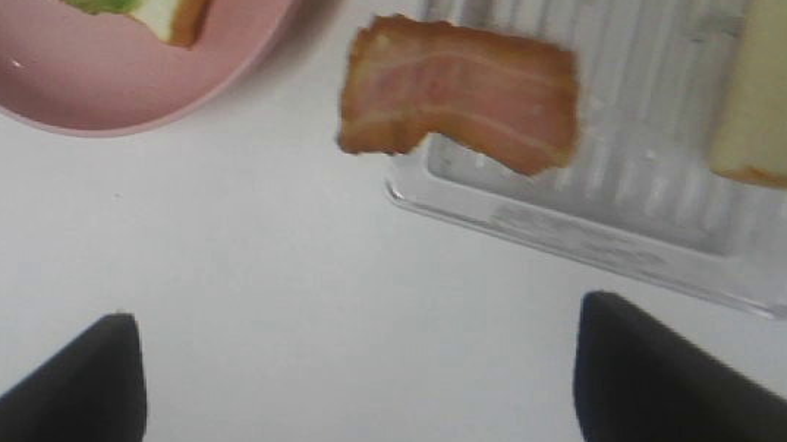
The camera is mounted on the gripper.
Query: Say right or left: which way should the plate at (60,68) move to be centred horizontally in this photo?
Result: right
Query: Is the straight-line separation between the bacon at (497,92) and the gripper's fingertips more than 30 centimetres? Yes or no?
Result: No
